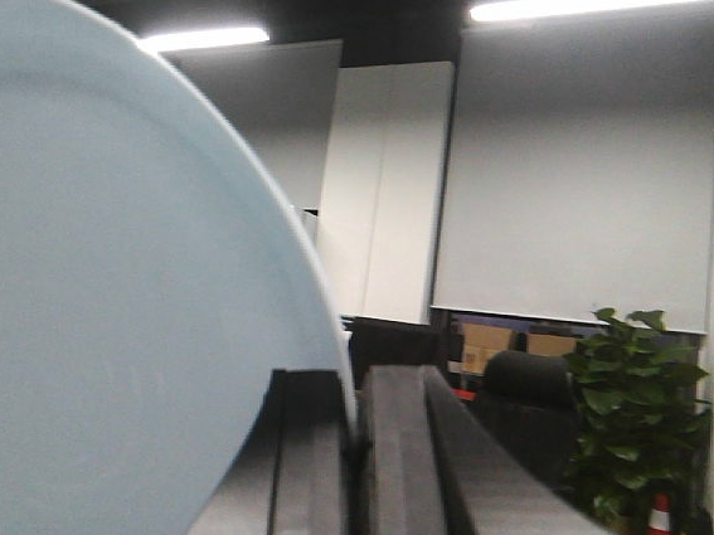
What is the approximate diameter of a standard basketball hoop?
About 46 centimetres
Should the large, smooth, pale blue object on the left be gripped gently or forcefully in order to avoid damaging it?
Gently
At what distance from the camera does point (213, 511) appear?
Approximately 7.4 cm
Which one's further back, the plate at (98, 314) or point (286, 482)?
The plate at (98, 314)
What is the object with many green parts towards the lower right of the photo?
A leafy plant
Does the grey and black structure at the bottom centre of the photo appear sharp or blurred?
Blurred
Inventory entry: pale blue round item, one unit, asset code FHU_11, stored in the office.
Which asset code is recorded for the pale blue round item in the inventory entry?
The recorded asset code is FHU_11.
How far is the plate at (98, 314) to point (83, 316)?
Approximately 0.5 cm
